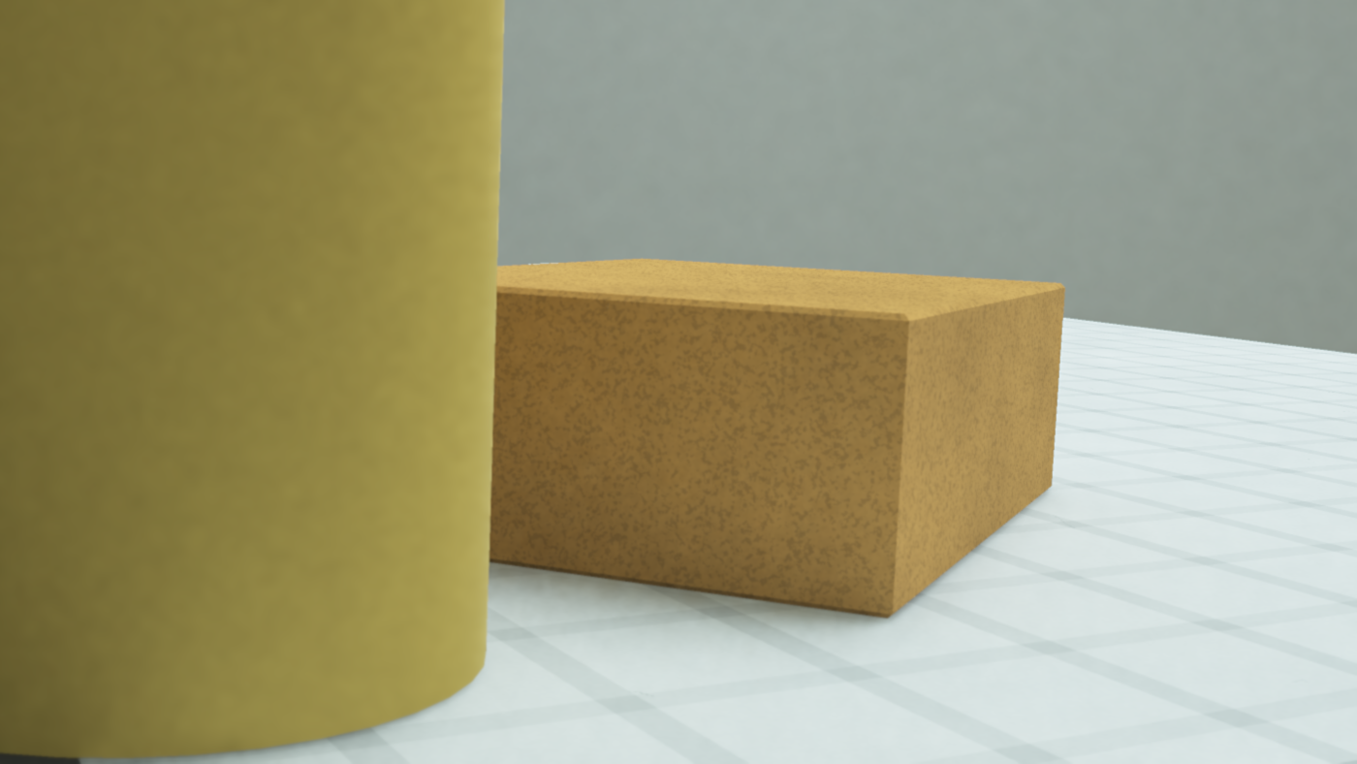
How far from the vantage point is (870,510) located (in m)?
0.208

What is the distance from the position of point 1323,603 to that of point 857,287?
3.25 inches

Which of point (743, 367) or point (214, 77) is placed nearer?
point (214, 77)

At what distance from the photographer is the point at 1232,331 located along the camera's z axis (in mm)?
3442

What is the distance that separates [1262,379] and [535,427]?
370mm

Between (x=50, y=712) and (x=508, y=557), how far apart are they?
0.088 meters

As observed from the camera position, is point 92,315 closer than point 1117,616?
Yes

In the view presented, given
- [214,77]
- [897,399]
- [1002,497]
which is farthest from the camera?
[1002,497]

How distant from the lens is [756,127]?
11.132 feet

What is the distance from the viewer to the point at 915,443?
8.32 inches

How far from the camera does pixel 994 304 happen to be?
0.248m

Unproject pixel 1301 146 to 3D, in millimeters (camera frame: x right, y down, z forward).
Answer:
(1278, -483, 3399)

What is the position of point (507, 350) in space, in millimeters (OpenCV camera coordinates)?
(-23, -4, 226)

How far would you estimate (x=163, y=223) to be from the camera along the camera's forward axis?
143 mm

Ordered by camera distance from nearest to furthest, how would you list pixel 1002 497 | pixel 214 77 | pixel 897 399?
pixel 214 77, pixel 897 399, pixel 1002 497

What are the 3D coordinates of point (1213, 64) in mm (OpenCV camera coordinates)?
(1091, -648, 3380)

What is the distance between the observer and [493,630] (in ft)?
0.642

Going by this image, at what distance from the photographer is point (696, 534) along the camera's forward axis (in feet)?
0.713

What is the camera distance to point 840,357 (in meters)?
0.207

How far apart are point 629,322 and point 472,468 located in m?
0.053

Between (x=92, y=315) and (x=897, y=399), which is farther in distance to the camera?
(x=897, y=399)

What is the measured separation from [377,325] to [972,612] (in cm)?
9.6

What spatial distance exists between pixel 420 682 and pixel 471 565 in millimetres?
14
